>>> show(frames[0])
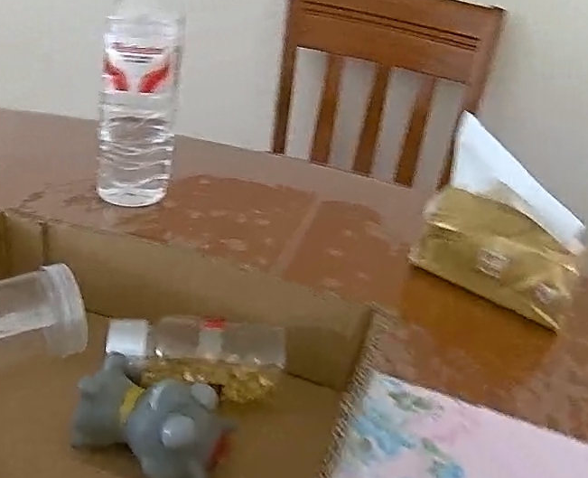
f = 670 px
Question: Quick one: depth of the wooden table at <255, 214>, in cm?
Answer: 57.7cm.

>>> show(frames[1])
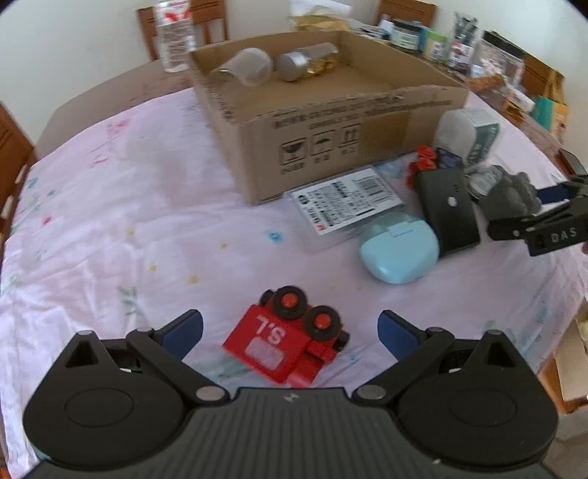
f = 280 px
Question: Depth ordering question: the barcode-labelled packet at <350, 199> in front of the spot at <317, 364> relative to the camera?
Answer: No.

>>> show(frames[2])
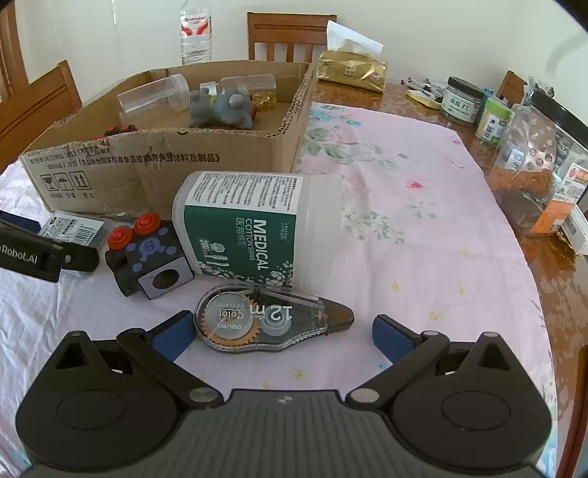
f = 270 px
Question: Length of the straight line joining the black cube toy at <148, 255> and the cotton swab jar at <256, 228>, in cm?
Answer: 7.1cm.

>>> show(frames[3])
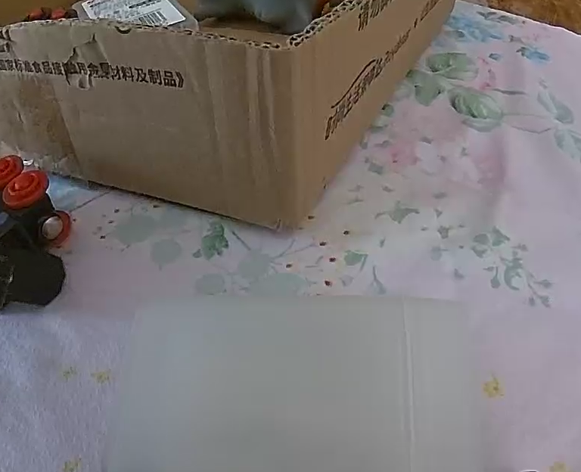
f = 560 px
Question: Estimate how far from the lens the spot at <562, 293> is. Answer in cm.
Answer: 18.4cm.

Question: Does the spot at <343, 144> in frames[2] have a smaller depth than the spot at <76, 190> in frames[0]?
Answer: Yes.

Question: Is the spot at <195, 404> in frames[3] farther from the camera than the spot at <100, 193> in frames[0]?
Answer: No.

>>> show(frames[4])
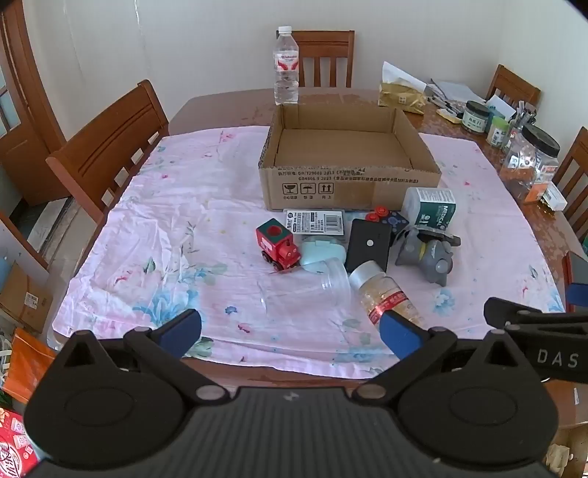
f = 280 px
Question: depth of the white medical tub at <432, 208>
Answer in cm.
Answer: 31.7cm.

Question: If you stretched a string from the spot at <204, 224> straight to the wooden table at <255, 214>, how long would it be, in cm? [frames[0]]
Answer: 4.8cm.

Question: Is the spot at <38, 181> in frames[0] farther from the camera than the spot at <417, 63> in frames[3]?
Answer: Yes.

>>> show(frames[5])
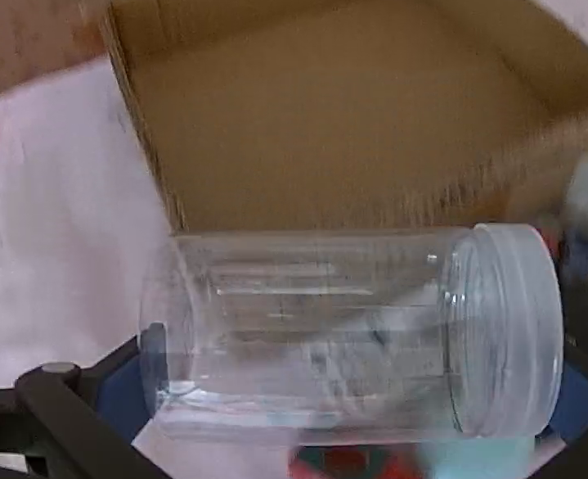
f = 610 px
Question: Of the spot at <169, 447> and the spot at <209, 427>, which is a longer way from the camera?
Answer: The spot at <169, 447>.

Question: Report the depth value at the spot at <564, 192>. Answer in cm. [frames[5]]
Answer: 31.0cm.

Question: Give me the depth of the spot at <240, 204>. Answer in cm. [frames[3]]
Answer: 19.8cm.

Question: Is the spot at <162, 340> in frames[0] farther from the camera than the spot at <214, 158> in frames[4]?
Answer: No.

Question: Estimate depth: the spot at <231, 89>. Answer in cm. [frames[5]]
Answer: 39.4cm.

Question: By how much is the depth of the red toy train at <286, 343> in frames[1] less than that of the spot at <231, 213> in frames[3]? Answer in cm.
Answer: 7.6cm.

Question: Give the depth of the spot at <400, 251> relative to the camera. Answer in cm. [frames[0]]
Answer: 56.2cm.

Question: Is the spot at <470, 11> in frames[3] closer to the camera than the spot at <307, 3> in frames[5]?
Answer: Yes.

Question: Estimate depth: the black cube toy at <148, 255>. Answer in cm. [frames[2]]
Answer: 14.5cm.

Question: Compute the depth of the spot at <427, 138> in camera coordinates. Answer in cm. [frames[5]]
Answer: 35.4cm.

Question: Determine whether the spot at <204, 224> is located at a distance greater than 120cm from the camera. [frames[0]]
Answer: No.

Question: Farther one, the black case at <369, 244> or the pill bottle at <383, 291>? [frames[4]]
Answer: The black case.

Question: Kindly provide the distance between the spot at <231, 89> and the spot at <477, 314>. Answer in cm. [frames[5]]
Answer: 30.8cm.

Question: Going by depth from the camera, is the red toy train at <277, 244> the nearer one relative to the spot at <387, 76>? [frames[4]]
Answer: Yes.

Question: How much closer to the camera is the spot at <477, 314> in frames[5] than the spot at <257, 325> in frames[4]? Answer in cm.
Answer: 16.8cm.

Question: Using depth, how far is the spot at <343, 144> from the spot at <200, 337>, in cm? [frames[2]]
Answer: 24.3cm.

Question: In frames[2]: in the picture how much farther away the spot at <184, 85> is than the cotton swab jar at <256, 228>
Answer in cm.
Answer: 15.3cm.

